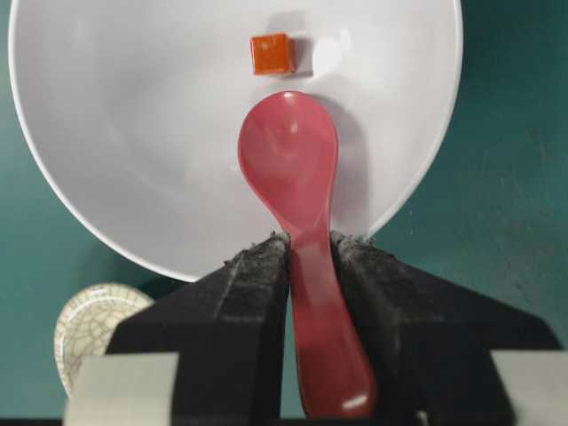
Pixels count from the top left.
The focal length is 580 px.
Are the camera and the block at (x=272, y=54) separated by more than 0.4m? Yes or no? No.
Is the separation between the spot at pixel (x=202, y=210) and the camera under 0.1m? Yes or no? No.
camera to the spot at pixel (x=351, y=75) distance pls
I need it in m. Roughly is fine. 0.23
